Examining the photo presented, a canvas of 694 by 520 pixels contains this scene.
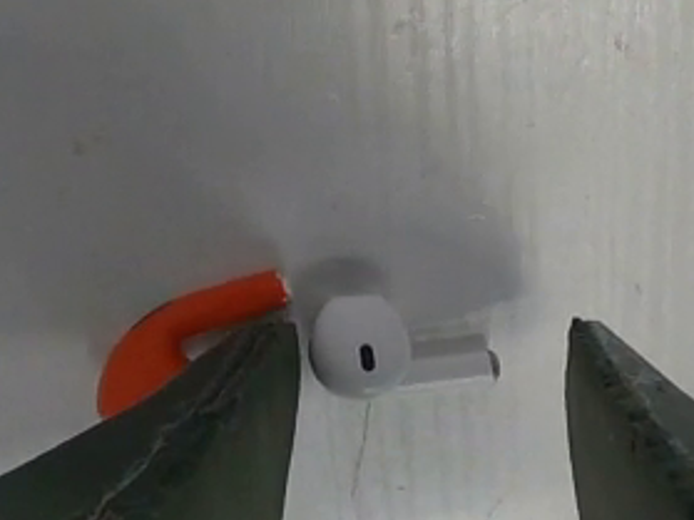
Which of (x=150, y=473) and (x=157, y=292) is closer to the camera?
(x=150, y=473)

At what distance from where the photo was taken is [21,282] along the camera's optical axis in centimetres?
14.3

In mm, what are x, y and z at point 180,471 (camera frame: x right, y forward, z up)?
(-15, 90, -19)

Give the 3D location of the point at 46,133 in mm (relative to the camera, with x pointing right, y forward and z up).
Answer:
(-41, 136, 17)

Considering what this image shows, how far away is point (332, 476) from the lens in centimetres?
16.6

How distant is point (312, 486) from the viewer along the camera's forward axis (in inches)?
6.55

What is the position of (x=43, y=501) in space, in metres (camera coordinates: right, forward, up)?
(-0.024, 0.082, -0.019)

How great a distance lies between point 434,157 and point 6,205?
6.2 centimetres

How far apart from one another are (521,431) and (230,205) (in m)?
0.07

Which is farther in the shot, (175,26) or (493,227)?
(493,227)

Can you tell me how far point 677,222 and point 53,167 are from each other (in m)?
0.10

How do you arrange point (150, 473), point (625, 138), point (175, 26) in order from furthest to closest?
point (625, 138) > point (175, 26) > point (150, 473)

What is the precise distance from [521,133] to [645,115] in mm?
22

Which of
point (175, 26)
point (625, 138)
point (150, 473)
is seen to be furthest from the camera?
point (625, 138)

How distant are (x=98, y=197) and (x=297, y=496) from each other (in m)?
0.06

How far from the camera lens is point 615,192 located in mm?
158

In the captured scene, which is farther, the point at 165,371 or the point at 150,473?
the point at 165,371

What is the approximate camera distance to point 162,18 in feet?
0.44

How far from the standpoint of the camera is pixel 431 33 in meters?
0.14

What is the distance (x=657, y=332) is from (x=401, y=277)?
1.95 inches

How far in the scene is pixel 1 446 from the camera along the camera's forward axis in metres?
0.15

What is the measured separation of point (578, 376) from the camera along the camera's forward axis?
13.4cm

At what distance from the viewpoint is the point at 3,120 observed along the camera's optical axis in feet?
0.44
